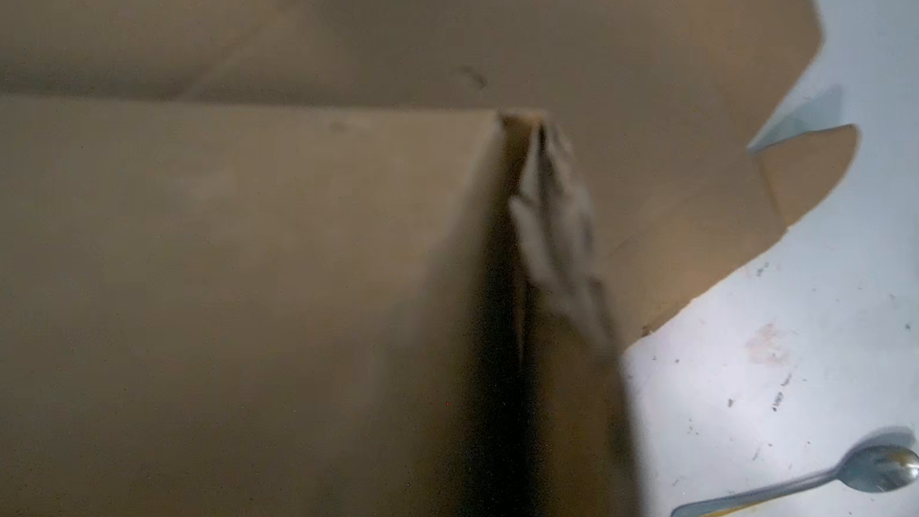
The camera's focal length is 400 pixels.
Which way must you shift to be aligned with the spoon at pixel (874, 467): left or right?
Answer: Right.
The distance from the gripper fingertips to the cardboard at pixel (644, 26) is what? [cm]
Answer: 19.5cm.
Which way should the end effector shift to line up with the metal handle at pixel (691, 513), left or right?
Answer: Right.
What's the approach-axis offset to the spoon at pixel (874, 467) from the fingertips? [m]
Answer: 0.114m.
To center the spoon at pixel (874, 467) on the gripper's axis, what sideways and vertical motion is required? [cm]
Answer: 23.7cm right, 12.7cm down.
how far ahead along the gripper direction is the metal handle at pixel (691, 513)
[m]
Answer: 0.103m.
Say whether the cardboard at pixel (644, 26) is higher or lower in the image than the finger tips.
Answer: Higher.
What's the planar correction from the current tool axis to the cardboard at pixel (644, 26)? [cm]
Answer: 6.4cm right, 10.4cm up.
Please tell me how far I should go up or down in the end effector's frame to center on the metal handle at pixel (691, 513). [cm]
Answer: 15.2cm down.
